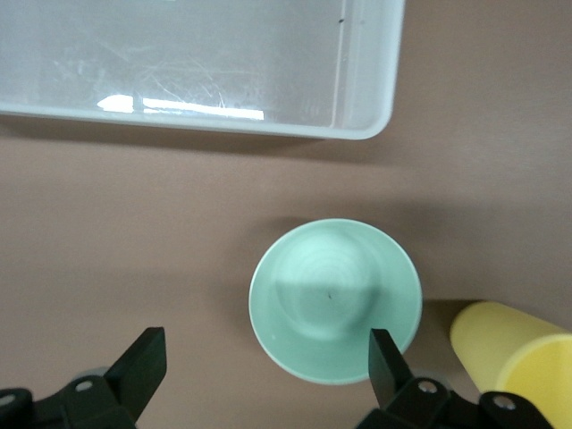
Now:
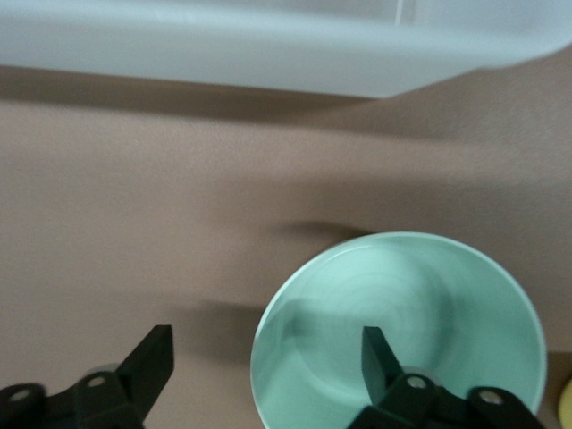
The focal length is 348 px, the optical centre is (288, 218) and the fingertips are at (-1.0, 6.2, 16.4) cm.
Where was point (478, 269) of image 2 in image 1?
[389, 247]
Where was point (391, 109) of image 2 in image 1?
[334, 145]
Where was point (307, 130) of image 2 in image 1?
[282, 158]
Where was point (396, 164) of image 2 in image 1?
[339, 180]
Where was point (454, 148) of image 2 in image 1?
[374, 169]
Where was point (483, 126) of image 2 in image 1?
[392, 156]
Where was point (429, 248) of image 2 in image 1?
[360, 232]
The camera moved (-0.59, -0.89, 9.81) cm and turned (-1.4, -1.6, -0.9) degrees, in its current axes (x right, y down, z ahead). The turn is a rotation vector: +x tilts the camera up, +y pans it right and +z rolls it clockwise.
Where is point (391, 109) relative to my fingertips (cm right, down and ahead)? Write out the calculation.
Same point in image 1: (334, 145)
Lens distortion: small
Without the rotation = (334, 145) rotated by (1.4, 1.6, 0.9) degrees = (345, 137)
Shift in x = 345 - 391 = -46 px
Pixels from centre = 345 - 288 = 57 px
Depth = (focal length * move right - pixels from centre * move ahead) / shift = (348 * (-0.59) - 57 * 9.81) / (-46) = (-205.32 - 559.17) / (-46) = -764.49 / (-46) = 16.6 cm
Right of the camera = (x - centre x) * depth / focal length = (391 - 288) * 16.6 / 348 = 4.9 cm
Down from the camera = (y - centre y) * depth / focal length = (109 - 218) * 16.6 / 348 = -5.2 cm
Offset = (right, down, depth) - fingertips = (4.9, -5.2, 16.6) - (-1.0, 6.2, 16.4) = (5.9, -11.4, 0.2) cm
Between the fingers? no
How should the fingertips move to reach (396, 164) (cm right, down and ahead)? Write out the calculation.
Same point in image 1: (339, 180)
Lens distortion: small
Without the rotation = (339, 180) rotated by (1.4, 1.6, 0.9) degrees = (350, 172)
Shift in x = 350 - 396 = -46 px
Pixels from centre = 350 - 288 = 62 px
Depth = (focal length * move right - pixels from centre * move ahead) / shift = (348 * (-0.59) - 62 * 9.81) / (-46) = (-205.32 - 608.22) / (-46) = -813.54 / (-46) = 17.7 cm
Right of the camera = (x - centre x) * depth / focal length = (396 - 288) * 17.7 / 348 = 5.5 cm
Down from the camera = (y - centre y) * depth / focal length = (164 - 218) * 17.7 / 348 = -2.7 cm
Offset = (right, down, depth) - fingertips = (5.5, -2.7, 17.7) - (-1.0, 6.2, 16.4) = (6.5, -8.9, 1.3) cm
Between the fingers? no
